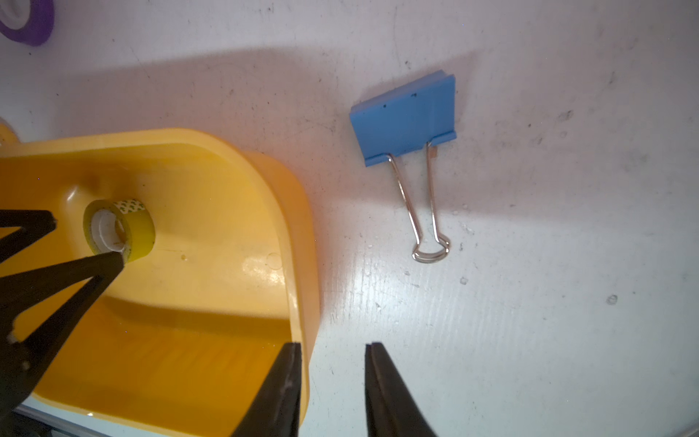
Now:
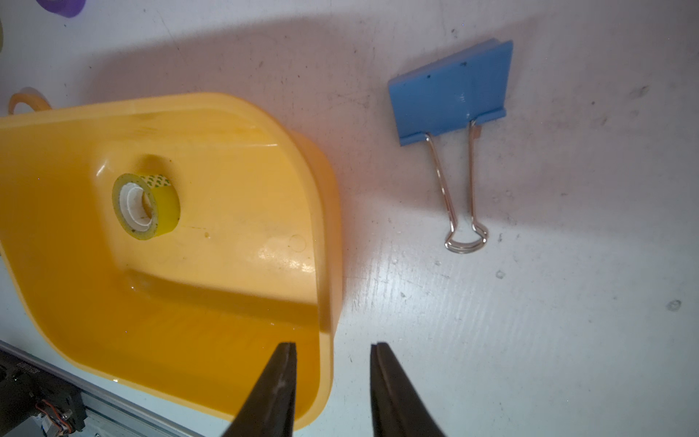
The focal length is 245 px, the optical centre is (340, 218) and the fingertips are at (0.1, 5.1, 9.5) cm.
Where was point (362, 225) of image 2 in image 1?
[335, 241]
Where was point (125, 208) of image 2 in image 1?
[97, 235]
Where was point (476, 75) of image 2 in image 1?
[426, 104]
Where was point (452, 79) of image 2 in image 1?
[405, 107]
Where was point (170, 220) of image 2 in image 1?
[145, 244]
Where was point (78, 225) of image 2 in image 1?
[46, 255]
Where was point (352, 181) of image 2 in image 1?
[324, 200]
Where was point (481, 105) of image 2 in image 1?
[434, 129]
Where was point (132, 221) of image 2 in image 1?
[104, 248]
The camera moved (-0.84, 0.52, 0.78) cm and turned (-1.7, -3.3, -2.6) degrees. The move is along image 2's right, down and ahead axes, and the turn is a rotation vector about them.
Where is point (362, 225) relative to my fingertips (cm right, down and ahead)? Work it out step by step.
Match in image 1: (335, 241)
Lens distortion: small
Corrected for the turn = (335, 241) rotated by (1.7, 3.3, 2.6) degrees = (348, 234)
Shift in x = 348 - 362 = -14 px
Pixels from centre = 348 - 340 = 8 px
Depth = (focal length * move right - pixels from centre * move ahead) / shift = (245 * (-0.84) - 8 * 0.78) / (-14) = (-205.8 - 6.24) / (-14) = -212.04 / (-14) = 15.1 cm
Right of the camera = (x - centre x) * depth / focal length = (362 - 340) * 15.1 / 245 = 1.4 cm
Down from the camera = (y - centre y) * depth / focal length = (225 - 218) * 15.1 / 245 = 0.4 cm
Offset = (right, down, depth) - fingertips = (1.4, 0.4, 15.1) - (0.1, 5.1, 9.5) = (1.3, -4.7, 5.6) cm
If I closed now, would that point be between the fingertips? no
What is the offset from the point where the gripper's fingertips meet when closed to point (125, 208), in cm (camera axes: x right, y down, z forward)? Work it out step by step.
Match in image 1: (97, 235)
Lens distortion: small
Corrected for the turn = (97, 235) rotated by (1.7, 3.3, 2.6) degrees = (123, 217)
Shift in y = 217 - 208 = 9 px, too small to triangulate
Estimated depth ~ 19.5 cm
Right of the camera = (x - centre x) * depth / focal length = (125 - 340) * 19.5 / 245 = -17.1 cm
Down from the camera = (y - centre y) * depth / focal length = (208 - 218) * 19.5 / 245 = -0.8 cm
Offset = (right, down, depth) - fingertips = (-17.1, -0.8, 19.5) - (0.1, 5.1, 9.5) = (-17.2, -5.9, 10.0) cm
If I closed now, would that point be between the fingertips? no
